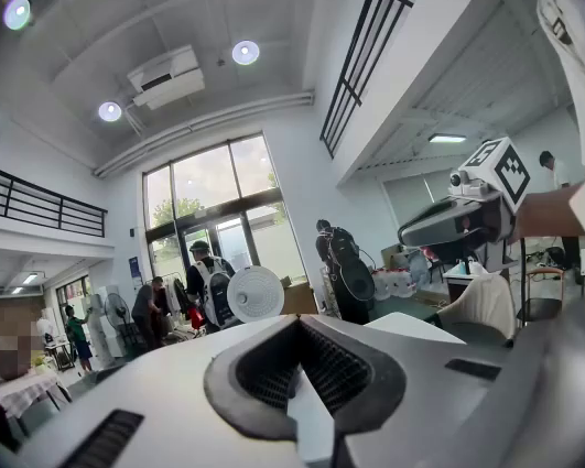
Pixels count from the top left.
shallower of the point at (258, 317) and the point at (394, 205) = point at (258, 317)
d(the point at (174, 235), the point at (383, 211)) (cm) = 491
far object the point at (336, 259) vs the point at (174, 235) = point at (174, 235)
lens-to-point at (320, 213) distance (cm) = 348
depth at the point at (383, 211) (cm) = 356
